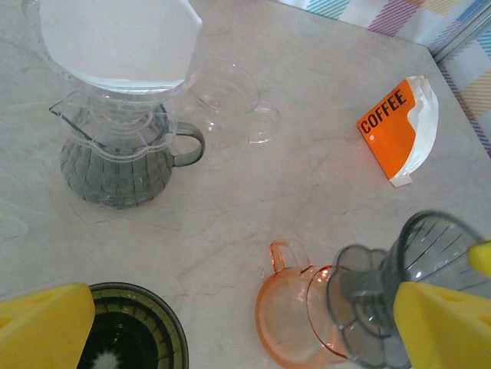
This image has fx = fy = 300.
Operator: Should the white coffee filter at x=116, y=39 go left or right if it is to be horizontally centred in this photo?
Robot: right
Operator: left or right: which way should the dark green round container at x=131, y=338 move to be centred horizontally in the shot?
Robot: right
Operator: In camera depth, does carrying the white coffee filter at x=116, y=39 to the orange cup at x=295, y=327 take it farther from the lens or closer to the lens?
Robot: farther
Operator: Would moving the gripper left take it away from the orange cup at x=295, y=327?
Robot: yes
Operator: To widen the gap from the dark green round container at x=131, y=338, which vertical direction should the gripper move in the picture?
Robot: up
